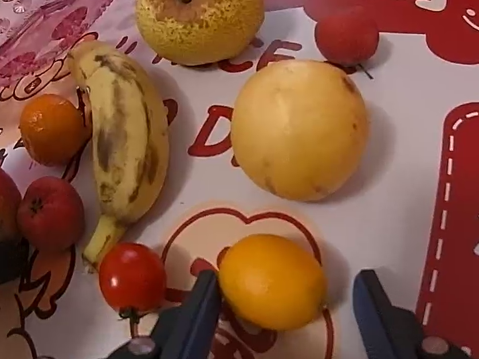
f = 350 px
The longer of the rough yellow fruit at column 299, row 120 and the red apple at column 51, row 213 in real life is the rough yellow fruit.
Left/right direction to push the rough yellow fruit at column 299, row 120 to the small orange fruit at column 54, row 133: left.
For the rough yellow fruit at column 299, row 120 to get to the red apple at column 51, row 213, it must be dragged across the image to the left.
Sliding the red apple at column 51, row 213 over to the small orange fruit at column 54, row 133 would move it in the image in this vertical direction: up.
The way the rough yellow fruit at column 299, row 120 must go, vertically in the frame, to land at the red apple at column 51, row 213 is down.
